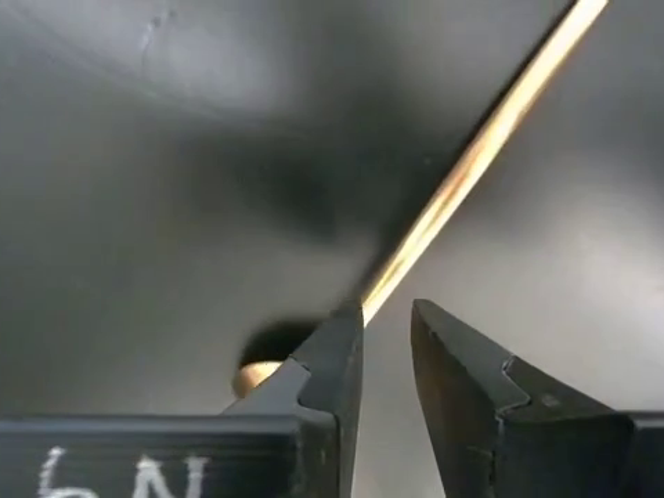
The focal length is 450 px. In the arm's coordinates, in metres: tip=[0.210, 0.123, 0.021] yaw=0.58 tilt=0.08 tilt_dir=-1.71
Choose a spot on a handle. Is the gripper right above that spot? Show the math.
Handle: at (480, 145)
Going straight down, the gripper lands at: (393, 274)
Offset right in the picture ~ 0.022 m
Offset up in the picture ~ 0.037 m
Picture right, in the arm's axes = (cos(yaw), sin(yaw)) = (cos(0.58), sin(0.58)) = (0.836, 0.548)
Picture up, in the arm's axes = (-sin(yaw), cos(yaw)) = (-0.548, 0.836)
Move = offset right * picture right + offset up * picture up = 0.022 * (0.836, 0.548) + 0.037 * (-0.548, 0.836) = (-0.002, 0.043) m
New position = tip + move = (0.210, 0.123) + (-0.002, 0.043) = (0.208, 0.166) m
Distance to move = sqrt((-0.002)**2 + 0.043**2) = 0.043 m
Lined up (within 0.02 m)? 0.043 >= 0.02, so no
